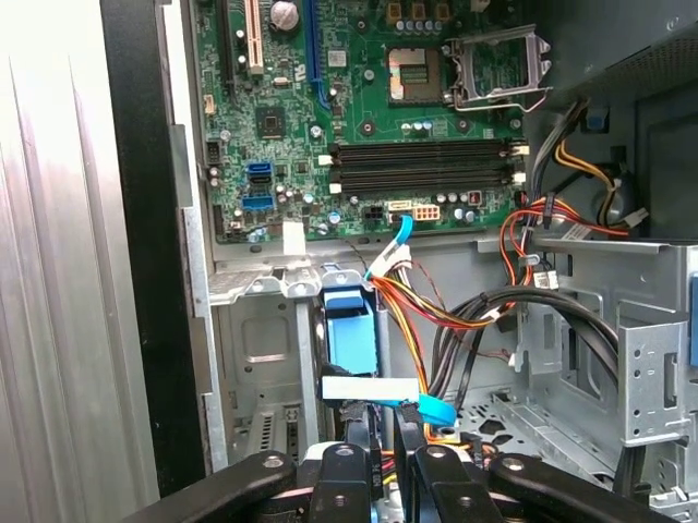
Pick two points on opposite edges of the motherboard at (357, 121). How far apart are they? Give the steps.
Actual size ≈ 24.8 cm
Endpoints: (204, 121), (521, 121)
Apparent size = 521 - 204 = 317 px
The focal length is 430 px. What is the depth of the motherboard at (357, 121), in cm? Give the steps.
Distance = focal length × actual size / apparent size = 430 × 24.8 / 317 = 33.6 cm
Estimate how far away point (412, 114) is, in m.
0.34
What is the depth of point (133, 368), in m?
0.34
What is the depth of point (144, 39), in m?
0.16
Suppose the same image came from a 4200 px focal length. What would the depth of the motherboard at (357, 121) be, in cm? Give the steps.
Distance = focal length × actual size / apparent size = 4200 × 24.8 / 317 = 328.6 cm
